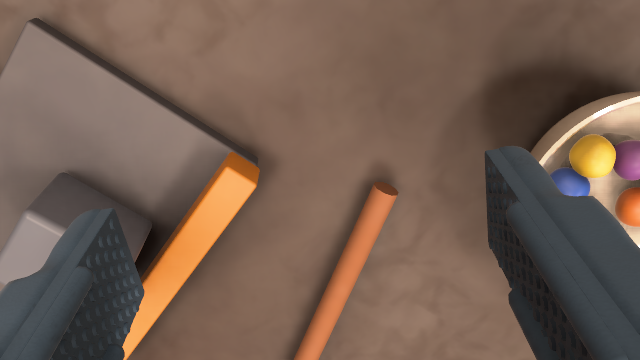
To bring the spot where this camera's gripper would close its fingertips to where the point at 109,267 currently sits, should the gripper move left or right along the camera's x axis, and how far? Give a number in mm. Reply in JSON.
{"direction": "left", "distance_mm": 48}

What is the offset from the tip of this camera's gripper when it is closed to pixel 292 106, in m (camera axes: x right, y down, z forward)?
(-0.012, -0.053, 0.173)

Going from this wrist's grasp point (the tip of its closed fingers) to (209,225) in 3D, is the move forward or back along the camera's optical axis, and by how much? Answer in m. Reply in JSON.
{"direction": "forward", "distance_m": 0.166}

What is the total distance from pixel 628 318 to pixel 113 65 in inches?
11.45

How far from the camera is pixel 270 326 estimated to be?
0.40m

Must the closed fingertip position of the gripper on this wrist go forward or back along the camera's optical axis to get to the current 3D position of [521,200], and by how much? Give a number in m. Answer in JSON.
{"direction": "back", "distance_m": 0.033}

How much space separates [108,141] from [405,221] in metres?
0.18

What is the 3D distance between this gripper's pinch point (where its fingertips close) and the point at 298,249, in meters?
0.22

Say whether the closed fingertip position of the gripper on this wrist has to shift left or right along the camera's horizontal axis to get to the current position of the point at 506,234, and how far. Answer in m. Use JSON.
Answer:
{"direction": "right", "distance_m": 0.047}

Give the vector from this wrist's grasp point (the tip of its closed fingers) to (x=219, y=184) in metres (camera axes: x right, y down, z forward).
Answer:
(-0.050, -0.010, 0.155)

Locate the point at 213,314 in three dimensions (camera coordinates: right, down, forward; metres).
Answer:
(-0.072, 0.091, 0.389)

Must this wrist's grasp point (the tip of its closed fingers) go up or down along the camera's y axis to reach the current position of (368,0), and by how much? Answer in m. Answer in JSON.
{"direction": "up", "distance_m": 0.106}

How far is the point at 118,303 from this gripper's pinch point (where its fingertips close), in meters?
0.05

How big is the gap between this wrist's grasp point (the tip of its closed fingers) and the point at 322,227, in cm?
20.9

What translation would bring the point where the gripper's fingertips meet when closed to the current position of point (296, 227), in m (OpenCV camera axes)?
(-0.011, 0.018, 0.208)

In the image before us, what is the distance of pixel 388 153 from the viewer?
34.0cm

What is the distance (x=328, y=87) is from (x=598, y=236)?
232 millimetres

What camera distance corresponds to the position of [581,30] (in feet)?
1.02

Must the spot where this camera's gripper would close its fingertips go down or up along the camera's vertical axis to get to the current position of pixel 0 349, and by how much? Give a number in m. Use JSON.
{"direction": "down", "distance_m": 0.018}

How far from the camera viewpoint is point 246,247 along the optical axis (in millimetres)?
367
